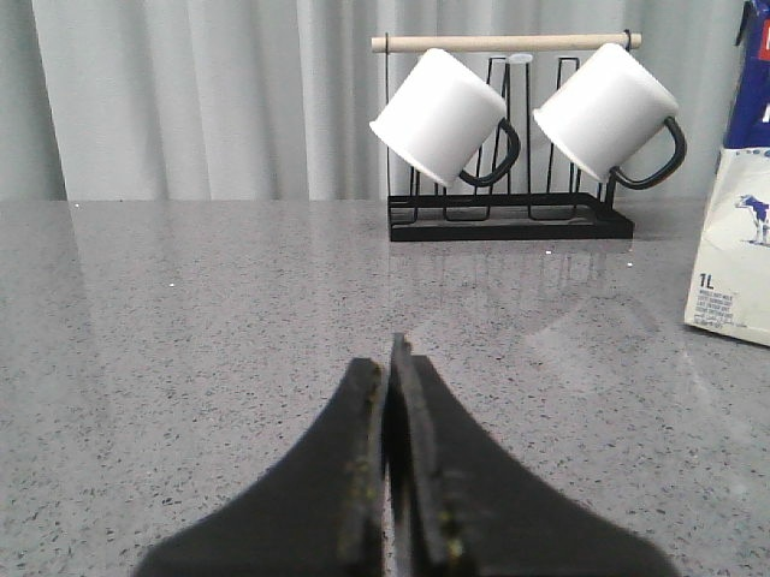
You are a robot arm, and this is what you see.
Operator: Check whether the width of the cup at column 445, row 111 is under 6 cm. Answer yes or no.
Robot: No.
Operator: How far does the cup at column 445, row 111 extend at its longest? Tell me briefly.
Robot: Approximately 12 cm.
